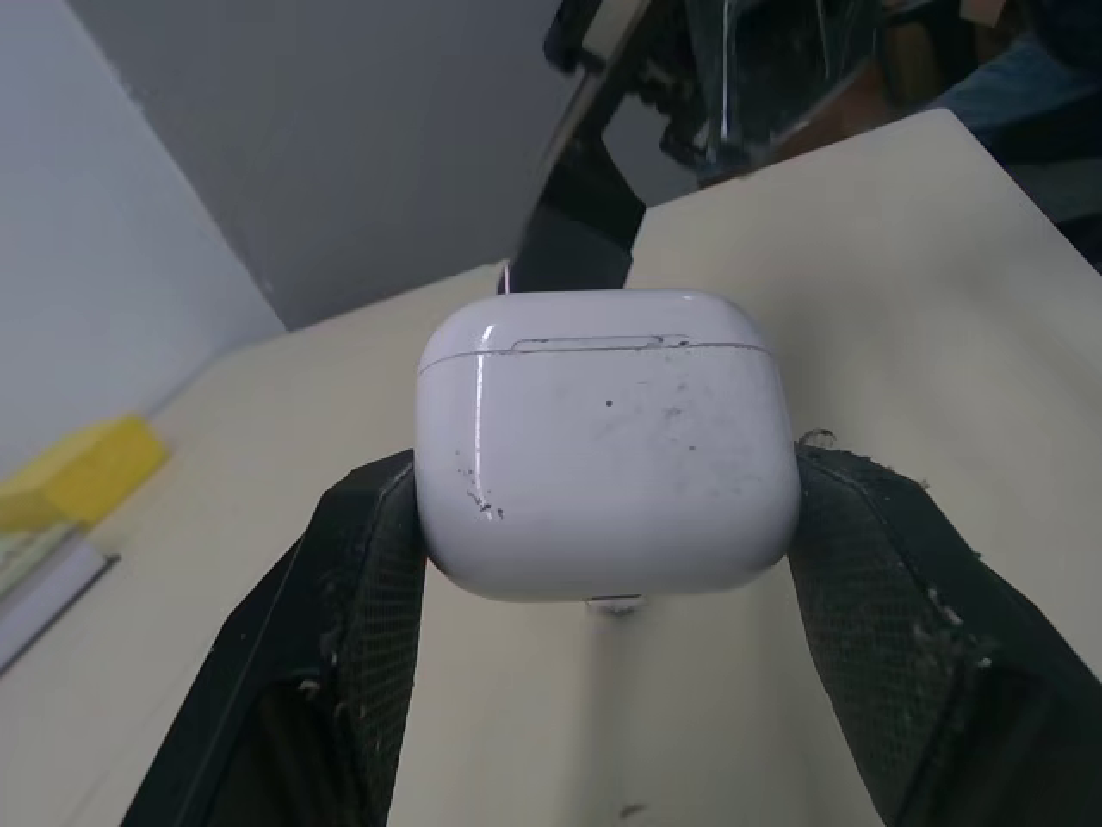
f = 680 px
Query: Can you estimate how wide the white earbud case actually is (centimeters)? Roughly is fine.
Result: 5 centimetres
Query: Say how far the lid @ <588, 319> is from the white earbud case @ <606, 440>. Report lengths in centimeters. Roughly is fine.
Result: 2 centimetres
